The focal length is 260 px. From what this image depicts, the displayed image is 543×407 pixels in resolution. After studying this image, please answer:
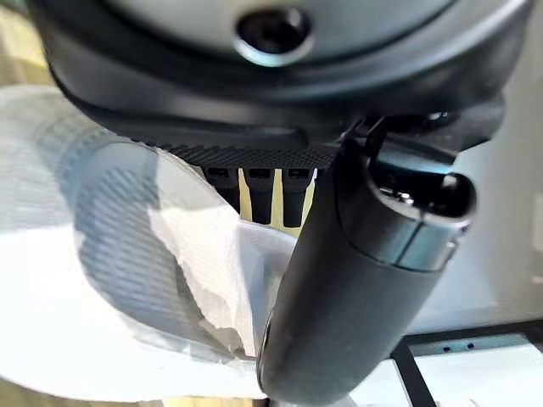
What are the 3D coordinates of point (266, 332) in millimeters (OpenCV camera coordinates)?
(-7, 44, 95)

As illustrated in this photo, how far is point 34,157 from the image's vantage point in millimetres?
102

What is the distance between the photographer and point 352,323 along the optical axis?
0.221 feet

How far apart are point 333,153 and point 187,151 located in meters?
0.04

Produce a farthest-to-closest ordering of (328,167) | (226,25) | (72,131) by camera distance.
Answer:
(72,131), (328,167), (226,25)

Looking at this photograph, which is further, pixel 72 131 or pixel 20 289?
pixel 72 131

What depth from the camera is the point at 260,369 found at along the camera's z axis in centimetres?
9.6

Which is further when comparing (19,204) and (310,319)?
(19,204)

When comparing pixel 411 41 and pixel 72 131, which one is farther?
pixel 72 131

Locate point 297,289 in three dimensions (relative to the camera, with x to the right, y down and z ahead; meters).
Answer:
(0.004, 0.021, 0.073)

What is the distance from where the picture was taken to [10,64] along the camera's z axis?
0.12 m

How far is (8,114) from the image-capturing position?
101 millimetres

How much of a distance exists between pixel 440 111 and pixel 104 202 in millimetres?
133

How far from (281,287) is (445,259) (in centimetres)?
4.9

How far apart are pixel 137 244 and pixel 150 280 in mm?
18

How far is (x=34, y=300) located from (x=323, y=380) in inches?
4.08

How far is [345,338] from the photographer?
70mm

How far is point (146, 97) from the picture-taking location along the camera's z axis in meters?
0.05

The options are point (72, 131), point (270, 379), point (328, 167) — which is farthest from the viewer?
point (72, 131)

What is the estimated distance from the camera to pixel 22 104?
0.345 ft

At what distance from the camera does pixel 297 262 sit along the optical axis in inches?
2.92

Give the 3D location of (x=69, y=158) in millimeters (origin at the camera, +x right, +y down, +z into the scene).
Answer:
(-95, -25, 114)
